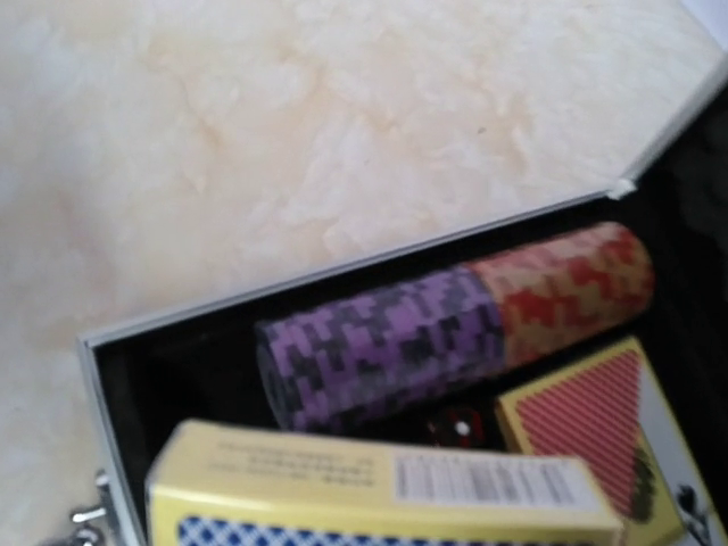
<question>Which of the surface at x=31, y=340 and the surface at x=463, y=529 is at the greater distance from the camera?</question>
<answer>The surface at x=31, y=340</answer>
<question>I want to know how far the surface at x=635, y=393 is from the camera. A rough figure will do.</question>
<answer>194 millimetres</answer>
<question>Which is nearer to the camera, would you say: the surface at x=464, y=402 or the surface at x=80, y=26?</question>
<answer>The surface at x=464, y=402</answer>
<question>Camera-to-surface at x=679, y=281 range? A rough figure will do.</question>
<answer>202 millimetres</answer>
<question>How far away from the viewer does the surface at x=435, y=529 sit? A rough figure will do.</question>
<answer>74 millimetres</answer>
